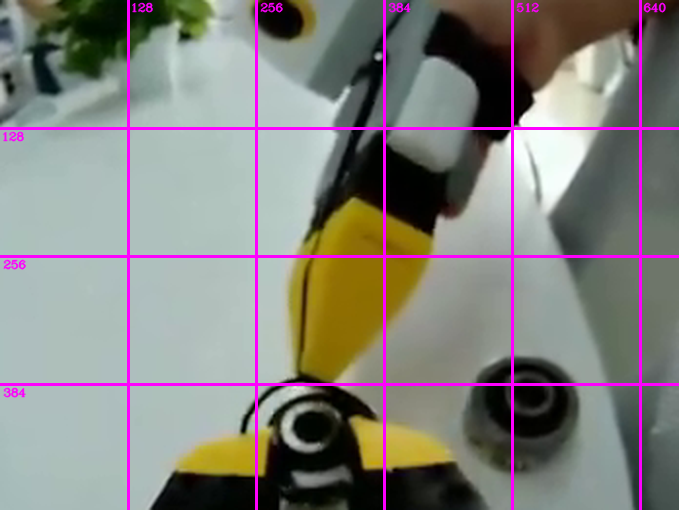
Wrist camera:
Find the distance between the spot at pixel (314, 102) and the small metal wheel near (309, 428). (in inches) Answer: 18.2 inches.
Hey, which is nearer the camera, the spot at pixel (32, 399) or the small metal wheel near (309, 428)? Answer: The small metal wheel near (309, 428).
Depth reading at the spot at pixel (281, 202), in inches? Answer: 11.5 inches.
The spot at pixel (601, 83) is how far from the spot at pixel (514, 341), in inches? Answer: 169.0 inches.
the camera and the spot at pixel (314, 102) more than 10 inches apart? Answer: Yes.
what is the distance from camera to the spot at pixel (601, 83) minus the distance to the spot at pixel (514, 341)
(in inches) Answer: 119.9 inches.
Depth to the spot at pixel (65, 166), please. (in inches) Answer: 16.7 inches.
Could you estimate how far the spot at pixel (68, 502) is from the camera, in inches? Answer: 4.5 inches.
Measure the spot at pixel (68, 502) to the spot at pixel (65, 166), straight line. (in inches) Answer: 17.3 inches.
